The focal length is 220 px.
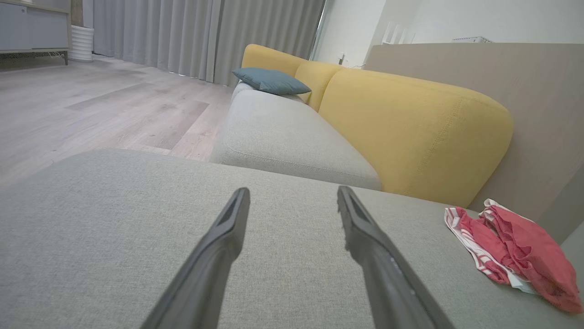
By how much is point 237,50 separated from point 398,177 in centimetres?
339.0

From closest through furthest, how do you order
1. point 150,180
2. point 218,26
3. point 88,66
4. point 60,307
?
point 60,307, point 150,180, point 88,66, point 218,26

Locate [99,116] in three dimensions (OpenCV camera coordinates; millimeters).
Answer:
(-1185, -358, 1333)

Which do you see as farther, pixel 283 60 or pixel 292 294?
pixel 283 60

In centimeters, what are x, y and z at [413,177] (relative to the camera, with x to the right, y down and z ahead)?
(39.0, 0.9, 71.2)

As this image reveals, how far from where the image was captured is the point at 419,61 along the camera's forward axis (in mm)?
1191

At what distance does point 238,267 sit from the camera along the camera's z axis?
0.240 meters

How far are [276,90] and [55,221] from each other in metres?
1.557

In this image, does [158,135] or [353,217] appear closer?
[353,217]

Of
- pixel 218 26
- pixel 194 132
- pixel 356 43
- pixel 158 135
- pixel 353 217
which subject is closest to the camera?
pixel 353 217

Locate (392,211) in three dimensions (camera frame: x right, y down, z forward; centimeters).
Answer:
(20.3, 7.4, 44.7)

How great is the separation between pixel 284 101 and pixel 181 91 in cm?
164.5

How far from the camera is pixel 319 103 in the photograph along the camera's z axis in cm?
170.1

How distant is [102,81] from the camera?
1.972 meters

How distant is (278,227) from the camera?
31.3cm

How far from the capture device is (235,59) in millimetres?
3372

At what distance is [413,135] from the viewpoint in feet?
2.346

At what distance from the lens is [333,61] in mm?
2453

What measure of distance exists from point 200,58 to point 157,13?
2.464ft

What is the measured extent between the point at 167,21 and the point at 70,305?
12.845ft

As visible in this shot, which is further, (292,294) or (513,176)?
(513,176)

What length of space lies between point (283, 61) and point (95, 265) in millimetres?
2823
